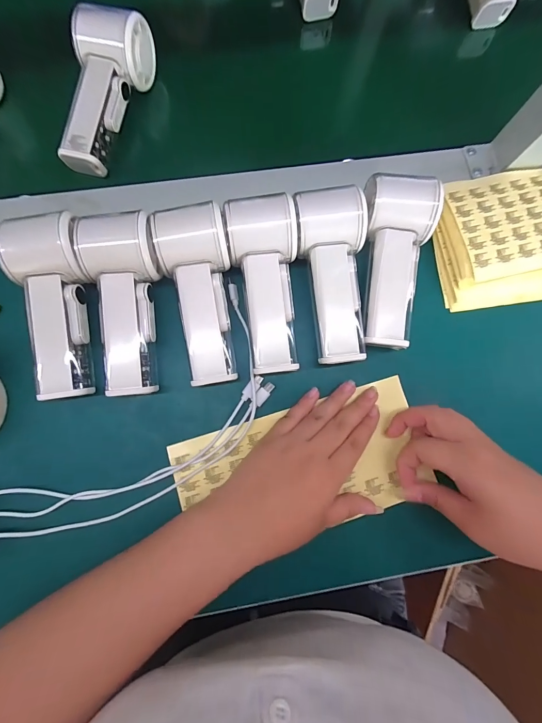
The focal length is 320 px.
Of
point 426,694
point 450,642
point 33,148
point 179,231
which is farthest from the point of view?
point 450,642

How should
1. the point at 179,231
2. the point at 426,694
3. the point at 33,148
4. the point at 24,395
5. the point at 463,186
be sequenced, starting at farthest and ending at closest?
the point at 33,148 > the point at 463,186 > the point at 24,395 > the point at 179,231 > the point at 426,694

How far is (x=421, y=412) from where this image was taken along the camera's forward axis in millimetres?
266

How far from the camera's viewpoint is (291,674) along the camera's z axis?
0.190m

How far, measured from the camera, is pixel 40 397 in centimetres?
25.8

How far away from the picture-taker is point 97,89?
11.57 inches

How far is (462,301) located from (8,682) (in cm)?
43.4

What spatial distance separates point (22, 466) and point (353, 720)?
297 millimetres

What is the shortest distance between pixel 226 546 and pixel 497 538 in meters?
0.182

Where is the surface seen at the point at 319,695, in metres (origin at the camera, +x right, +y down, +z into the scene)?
(0.026, 0.181, 0.181)

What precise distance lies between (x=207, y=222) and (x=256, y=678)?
30.0 cm

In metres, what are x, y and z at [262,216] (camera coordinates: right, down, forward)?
(-0.007, -0.118, 0.257)

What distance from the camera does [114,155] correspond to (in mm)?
318

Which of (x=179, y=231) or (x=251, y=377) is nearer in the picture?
(x=179, y=231)

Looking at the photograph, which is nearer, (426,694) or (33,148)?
(426,694)

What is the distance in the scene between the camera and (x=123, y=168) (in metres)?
0.340

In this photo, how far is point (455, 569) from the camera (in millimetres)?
558

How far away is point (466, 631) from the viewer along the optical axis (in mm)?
858

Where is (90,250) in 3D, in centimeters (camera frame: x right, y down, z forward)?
(-14.7, -9.0, 25.6)

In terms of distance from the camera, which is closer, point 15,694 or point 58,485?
point 15,694

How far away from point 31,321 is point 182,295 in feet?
0.408

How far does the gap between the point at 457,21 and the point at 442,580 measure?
82.6 cm

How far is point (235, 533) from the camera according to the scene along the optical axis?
22.3 cm
